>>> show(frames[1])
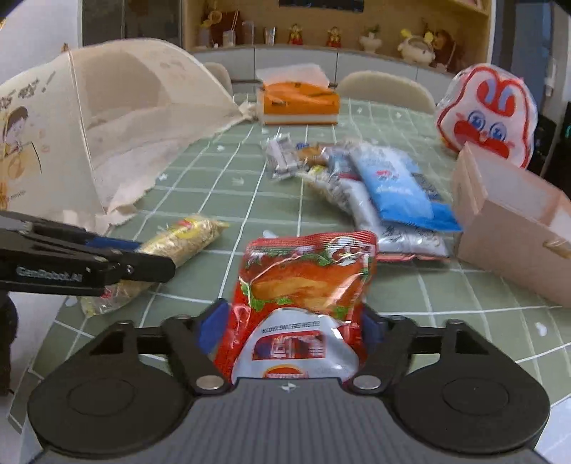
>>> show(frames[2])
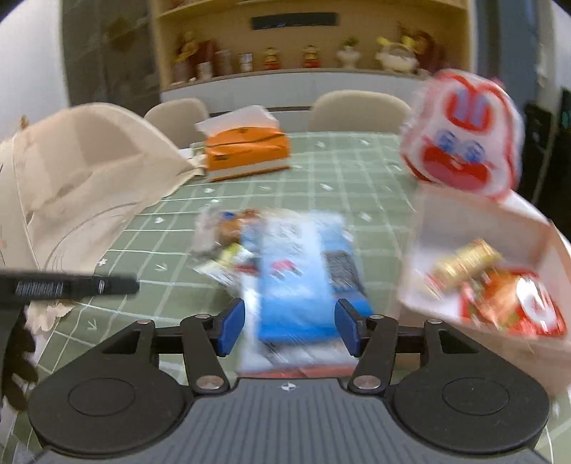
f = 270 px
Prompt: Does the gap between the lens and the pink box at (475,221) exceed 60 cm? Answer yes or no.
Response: No.

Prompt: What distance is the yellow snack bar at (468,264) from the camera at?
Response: 22.8 cm.

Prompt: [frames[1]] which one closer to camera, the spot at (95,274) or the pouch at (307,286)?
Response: The spot at (95,274).

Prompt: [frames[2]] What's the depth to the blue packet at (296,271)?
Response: 21.0 cm.

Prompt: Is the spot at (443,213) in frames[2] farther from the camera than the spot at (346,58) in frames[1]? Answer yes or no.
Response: No.

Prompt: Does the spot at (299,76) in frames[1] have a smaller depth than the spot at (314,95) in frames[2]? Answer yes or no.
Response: Yes.

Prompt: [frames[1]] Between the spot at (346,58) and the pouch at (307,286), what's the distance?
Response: 132.9 cm.

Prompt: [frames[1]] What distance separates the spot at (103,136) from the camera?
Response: 38.5 cm.

